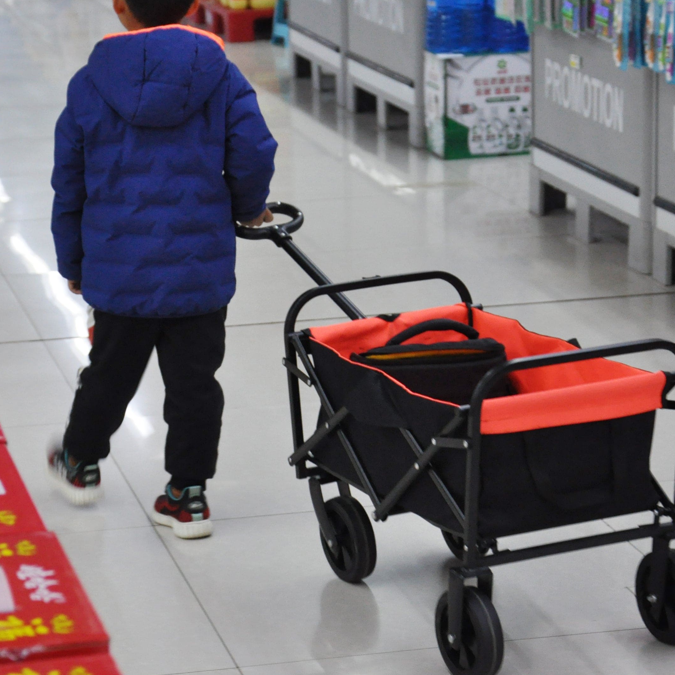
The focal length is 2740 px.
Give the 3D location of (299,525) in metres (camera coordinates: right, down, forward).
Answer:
(-0.10, 0.48, 6.96)

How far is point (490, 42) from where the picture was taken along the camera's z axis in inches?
556

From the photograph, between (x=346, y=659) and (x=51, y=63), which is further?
(x=51, y=63)

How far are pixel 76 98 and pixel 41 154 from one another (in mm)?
8815

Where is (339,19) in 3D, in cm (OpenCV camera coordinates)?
(1, -194, 1675)

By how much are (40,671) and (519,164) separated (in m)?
11.3

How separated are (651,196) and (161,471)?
3615 millimetres

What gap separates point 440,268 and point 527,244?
0.81m

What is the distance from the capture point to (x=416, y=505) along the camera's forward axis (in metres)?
5.60

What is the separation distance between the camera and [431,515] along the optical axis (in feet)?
18.1

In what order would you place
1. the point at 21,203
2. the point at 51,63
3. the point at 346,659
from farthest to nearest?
the point at 51,63 > the point at 21,203 > the point at 346,659

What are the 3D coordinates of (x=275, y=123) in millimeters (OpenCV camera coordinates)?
(-371, -1276, 16341)

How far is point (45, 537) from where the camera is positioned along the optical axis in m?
4.02

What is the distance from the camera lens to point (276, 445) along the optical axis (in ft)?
25.9

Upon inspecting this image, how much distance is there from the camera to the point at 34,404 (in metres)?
8.47

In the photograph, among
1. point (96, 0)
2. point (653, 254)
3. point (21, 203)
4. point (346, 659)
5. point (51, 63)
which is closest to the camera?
point (346, 659)

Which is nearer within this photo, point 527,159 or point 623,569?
point 623,569

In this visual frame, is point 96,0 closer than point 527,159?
No

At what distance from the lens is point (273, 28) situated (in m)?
21.7

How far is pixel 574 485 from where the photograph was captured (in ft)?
17.5

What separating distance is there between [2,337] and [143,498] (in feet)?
8.22

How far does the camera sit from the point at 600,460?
5.36m

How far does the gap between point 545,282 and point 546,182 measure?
1717 millimetres
